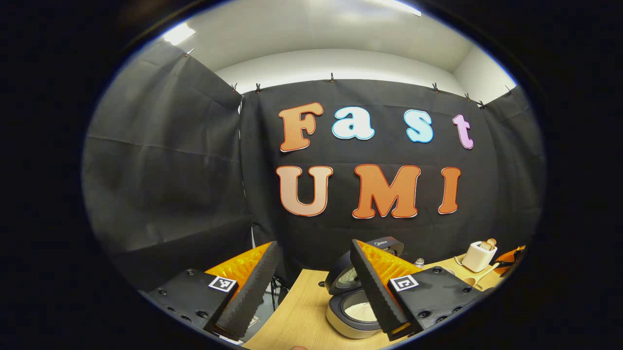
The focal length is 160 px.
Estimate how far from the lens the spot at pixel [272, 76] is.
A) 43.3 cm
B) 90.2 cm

B)

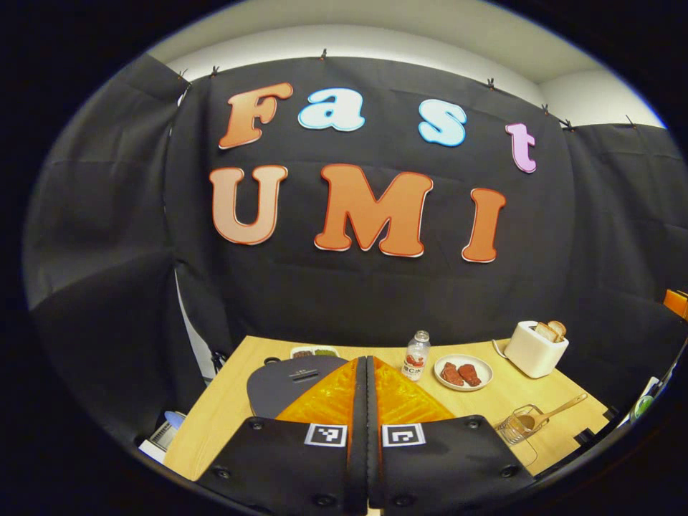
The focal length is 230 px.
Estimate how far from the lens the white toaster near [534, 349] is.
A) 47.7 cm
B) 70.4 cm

A)

